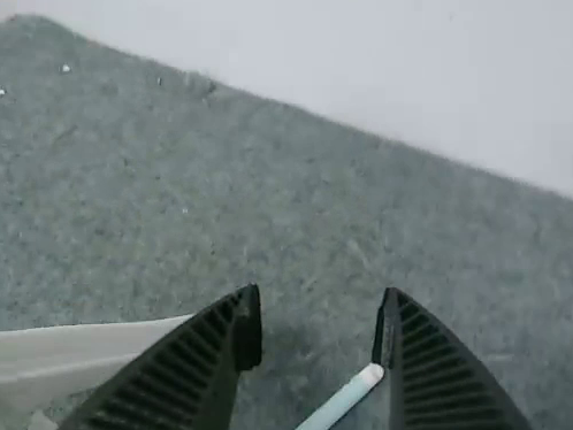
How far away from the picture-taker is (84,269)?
415 mm

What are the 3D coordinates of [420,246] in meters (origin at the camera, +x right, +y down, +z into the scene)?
(0.104, 0.025, 0.401)

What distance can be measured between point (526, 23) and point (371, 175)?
17.4 cm

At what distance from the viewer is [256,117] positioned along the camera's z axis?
0.506 meters

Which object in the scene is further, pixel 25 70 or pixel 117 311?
pixel 25 70

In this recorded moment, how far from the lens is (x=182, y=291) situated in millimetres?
397

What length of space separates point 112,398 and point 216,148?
0.414 metres

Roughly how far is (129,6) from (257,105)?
15.5 centimetres

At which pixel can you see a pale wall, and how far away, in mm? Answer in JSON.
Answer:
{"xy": [386, 23], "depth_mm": 379}

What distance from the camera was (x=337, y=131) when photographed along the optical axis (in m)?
0.479

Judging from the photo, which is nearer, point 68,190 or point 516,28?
point 516,28

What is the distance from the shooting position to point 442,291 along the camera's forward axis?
373 mm

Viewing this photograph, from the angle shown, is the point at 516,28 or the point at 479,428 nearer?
the point at 479,428

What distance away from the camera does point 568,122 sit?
0.367 m

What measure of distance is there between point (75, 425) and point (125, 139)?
45.4 cm

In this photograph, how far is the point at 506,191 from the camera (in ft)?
1.373

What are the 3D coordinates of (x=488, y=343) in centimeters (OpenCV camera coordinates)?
(13.4, 8.5, 34.4)

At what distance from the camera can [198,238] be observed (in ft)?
1.397
